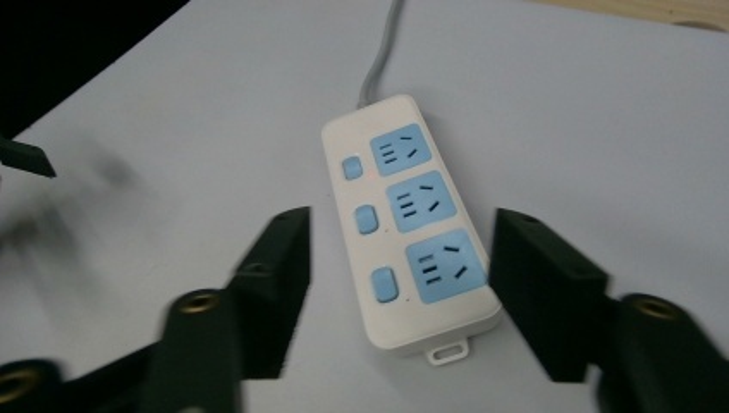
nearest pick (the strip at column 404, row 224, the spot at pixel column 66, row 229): the strip at column 404, row 224
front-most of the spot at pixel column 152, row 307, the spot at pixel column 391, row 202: the spot at pixel column 391, row 202
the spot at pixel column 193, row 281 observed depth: 27.0cm
